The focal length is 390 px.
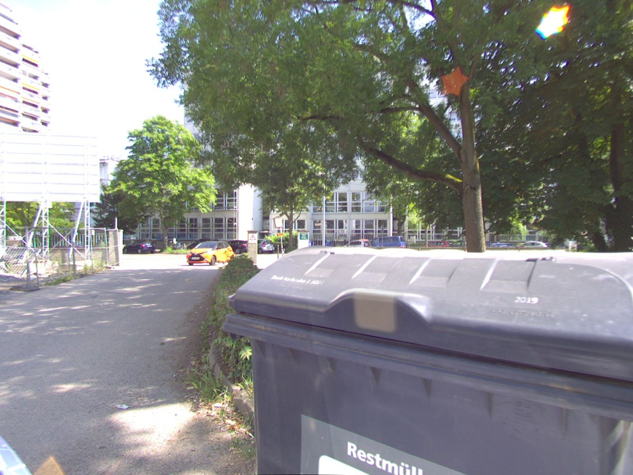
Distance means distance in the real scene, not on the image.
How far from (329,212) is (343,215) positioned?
7.42 feet

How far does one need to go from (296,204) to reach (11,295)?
10.7 meters

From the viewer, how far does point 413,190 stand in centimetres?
2901

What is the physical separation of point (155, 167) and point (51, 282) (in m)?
28.3

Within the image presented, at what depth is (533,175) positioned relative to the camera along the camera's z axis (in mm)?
13712

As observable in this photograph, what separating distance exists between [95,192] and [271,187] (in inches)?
438

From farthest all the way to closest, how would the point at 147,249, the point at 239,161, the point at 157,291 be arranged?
the point at 147,249
the point at 157,291
the point at 239,161

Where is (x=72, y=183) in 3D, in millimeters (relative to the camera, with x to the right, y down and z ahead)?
(-12950, -2811, 20329)

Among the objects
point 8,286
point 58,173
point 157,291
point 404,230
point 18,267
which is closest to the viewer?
point 157,291

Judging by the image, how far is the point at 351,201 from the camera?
5468 centimetres

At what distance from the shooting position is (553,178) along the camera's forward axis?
13.4m

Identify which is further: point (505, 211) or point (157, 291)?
point (505, 211)

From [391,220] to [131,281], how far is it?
42565 mm

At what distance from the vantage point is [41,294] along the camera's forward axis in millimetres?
11483

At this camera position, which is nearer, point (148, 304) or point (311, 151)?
point (148, 304)

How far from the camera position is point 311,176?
1797 centimetres

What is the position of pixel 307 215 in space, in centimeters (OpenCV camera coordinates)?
(-123, -300, 5429)

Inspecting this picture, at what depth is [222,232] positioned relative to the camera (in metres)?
49.7

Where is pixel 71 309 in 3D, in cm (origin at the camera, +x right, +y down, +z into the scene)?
(-563, 160, 881)

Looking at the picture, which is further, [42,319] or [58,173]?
[58,173]

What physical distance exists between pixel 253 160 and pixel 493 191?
26.0ft

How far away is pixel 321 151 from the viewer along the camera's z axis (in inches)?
459

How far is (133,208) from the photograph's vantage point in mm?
39954
